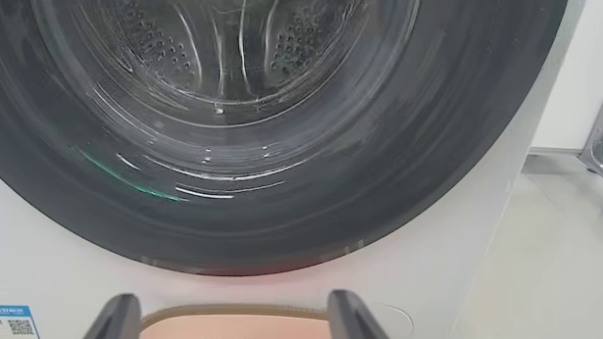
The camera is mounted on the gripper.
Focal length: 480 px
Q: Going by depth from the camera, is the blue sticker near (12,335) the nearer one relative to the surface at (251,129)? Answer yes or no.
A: no
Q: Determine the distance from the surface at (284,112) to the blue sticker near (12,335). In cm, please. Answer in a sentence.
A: The straight-line distance between the surface at (284,112) and the blue sticker near (12,335) is 43.3 centimetres.
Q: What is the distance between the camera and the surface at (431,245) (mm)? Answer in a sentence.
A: The surface at (431,245) has a depth from the camera of 531 millimetres.
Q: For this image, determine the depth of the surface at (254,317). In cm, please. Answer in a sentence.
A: The range from the camera to the surface at (254,317) is 52.2 centimetres.
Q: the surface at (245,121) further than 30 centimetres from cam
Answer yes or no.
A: yes
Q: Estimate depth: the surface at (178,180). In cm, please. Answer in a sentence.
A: From the viewpoint of this photo, the surface at (178,180) is 43.6 centimetres away.
